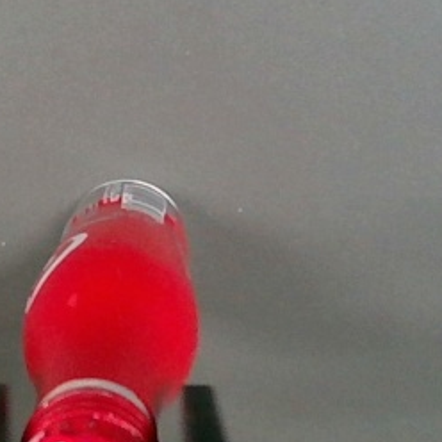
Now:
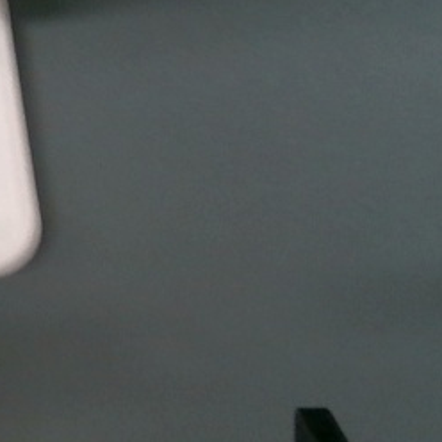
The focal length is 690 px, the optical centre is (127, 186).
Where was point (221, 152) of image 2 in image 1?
out of view
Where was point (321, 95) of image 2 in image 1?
out of view
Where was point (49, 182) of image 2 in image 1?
out of view
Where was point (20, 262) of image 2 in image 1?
out of view
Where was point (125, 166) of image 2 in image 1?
out of view
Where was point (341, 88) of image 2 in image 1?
out of view
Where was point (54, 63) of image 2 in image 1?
out of view
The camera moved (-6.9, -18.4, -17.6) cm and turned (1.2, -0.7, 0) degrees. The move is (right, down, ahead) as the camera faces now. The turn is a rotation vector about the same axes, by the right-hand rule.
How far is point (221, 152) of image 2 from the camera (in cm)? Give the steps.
Same point in image 1: out of view, so can't triangulate
Depth by eye ~ 44.1 cm
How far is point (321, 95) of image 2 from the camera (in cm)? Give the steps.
Same point in image 1: out of view, so can't triangulate
Depth by eye ~ 43.3 cm
